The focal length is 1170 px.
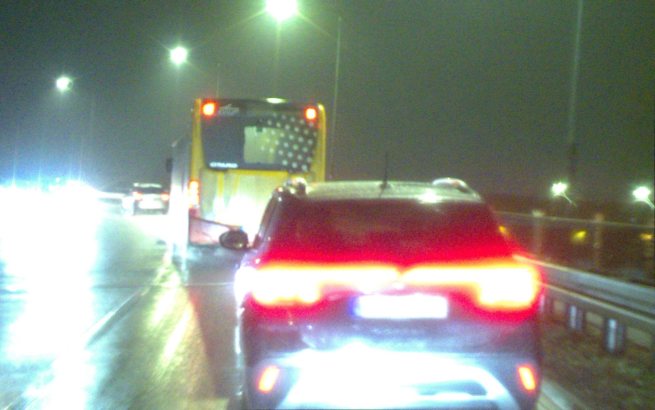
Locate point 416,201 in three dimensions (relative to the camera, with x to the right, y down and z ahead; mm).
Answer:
(466, 1, 5951)

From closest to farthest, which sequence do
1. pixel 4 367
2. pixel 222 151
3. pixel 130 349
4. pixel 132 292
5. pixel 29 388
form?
pixel 29 388 < pixel 4 367 < pixel 130 349 < pixel 132 292 < pixel 222 151

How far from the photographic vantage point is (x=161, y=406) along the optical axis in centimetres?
802

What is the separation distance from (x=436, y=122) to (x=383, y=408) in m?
1.40

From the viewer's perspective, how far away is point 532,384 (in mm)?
5885

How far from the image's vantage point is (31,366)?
9562 millimetres

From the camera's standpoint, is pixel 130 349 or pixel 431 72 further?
pixel 130 349

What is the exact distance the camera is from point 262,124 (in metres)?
21.0

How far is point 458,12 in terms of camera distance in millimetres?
5787

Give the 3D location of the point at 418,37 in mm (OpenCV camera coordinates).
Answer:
(462, -804, 5797)

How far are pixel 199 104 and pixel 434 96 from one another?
15308 mm

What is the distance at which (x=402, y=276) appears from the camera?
18.9 feet

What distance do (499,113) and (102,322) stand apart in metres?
7.82

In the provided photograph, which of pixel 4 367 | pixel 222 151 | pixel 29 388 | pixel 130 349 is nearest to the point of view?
pixel 29 388

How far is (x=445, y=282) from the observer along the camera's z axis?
581cm

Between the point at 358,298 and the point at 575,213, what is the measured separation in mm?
17266

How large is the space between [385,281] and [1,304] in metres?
9.43

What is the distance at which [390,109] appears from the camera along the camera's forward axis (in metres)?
5.84

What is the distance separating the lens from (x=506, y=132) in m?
5.90

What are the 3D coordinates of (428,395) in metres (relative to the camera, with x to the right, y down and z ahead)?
(0.50, 0.94, 5.67)

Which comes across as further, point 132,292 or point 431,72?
point 132,292

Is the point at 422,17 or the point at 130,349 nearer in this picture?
the point at 422,17

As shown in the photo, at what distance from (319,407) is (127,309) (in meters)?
8.83
